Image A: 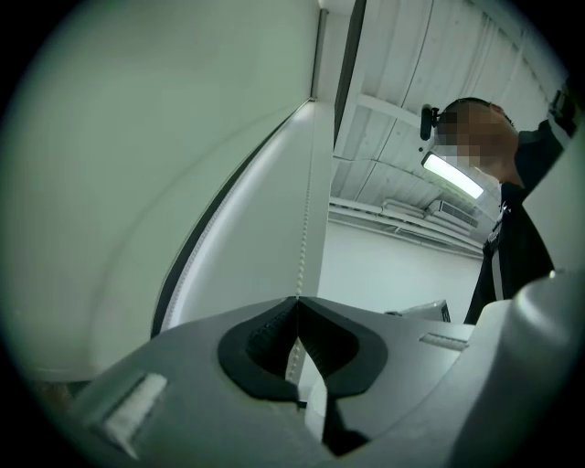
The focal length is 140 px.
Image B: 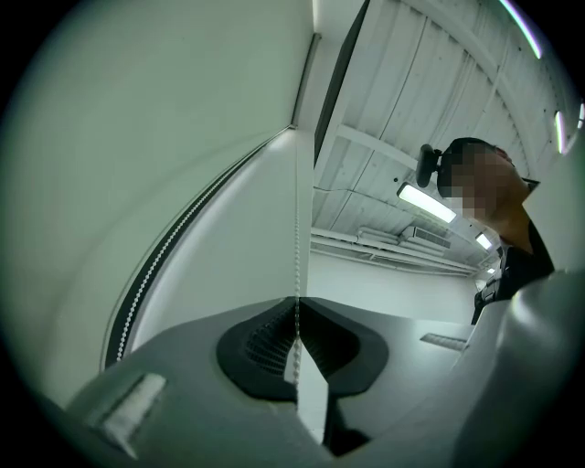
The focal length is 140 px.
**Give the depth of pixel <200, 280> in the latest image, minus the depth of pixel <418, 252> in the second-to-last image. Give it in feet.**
-5.5ft

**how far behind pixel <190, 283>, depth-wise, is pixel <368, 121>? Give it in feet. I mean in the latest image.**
around 2.7ft

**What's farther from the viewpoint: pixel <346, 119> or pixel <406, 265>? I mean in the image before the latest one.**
pixel <406, 265>

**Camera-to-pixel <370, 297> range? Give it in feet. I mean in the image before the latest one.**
around 5.2ft

